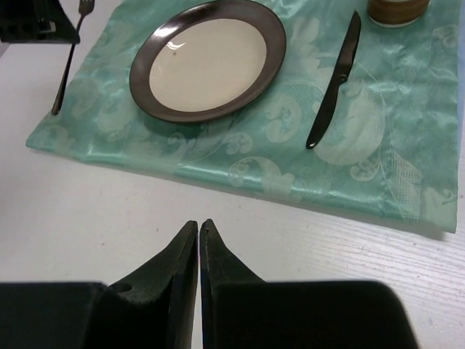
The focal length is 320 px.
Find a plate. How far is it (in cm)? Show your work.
Position in the image: (212, 59)
Edge pixels: (133, 98), (282, 24)
Apparent size = sqrt((282 - 133)**2 + (98 - 24)**2) = 166 px
Real size ~ 21.9 cm
Distance from the camera = focal length * real size / apparent size = 320 * 21.9 / 166 = 42.2 cm
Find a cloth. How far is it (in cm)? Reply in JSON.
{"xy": [383, 162], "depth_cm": 32.1}
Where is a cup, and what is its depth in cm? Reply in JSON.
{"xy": [394, 7], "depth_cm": 37.6}
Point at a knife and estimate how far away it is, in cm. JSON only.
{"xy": [345, 59], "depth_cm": 39.5}
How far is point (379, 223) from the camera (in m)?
0.31
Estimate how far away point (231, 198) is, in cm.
36.7
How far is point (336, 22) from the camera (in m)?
0.42
